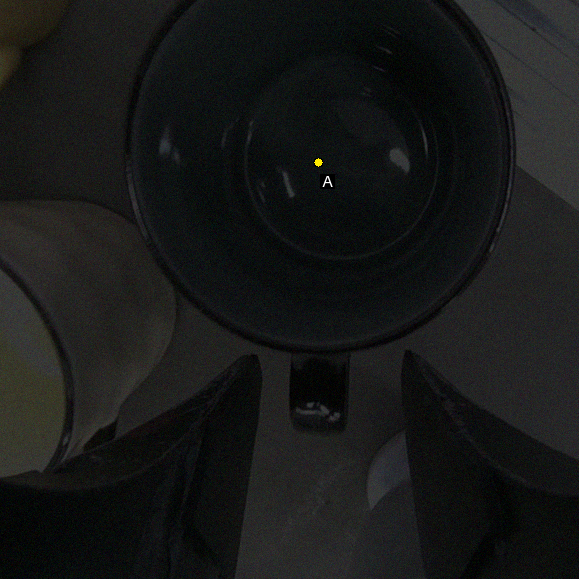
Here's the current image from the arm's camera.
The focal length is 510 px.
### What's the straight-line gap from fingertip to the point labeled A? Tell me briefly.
Close to 62 mm.

